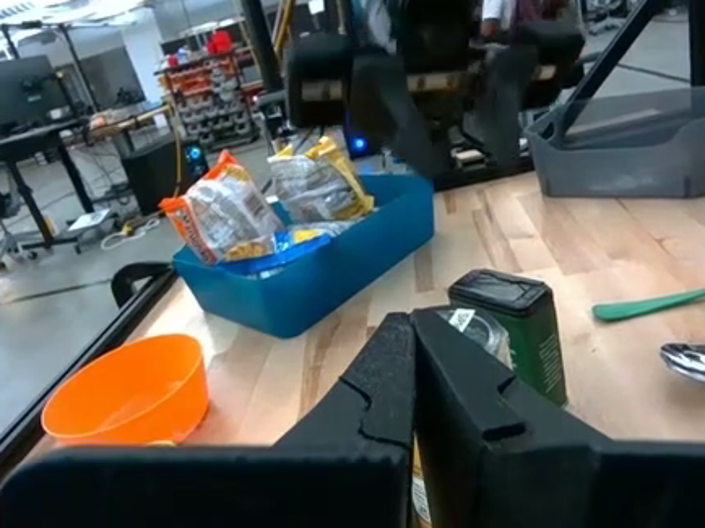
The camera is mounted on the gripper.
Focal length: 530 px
[request] Quick one: lateral offset from the jaws to the blue bin at column 280, row 302?
[reply] 81 millimeters to the left.
[request] For a student exercise: find the displacement, in the gripper frame, from the fingertips to the orange bowl at column 124, row 403.
[reply] 205 millimeters to the left, then 219 millimeters down, then 263 millimeters forward.
[request] tcp to the blue bin at column 280, row 302 along the approach axis, how far
[reply] 322 millimeters.
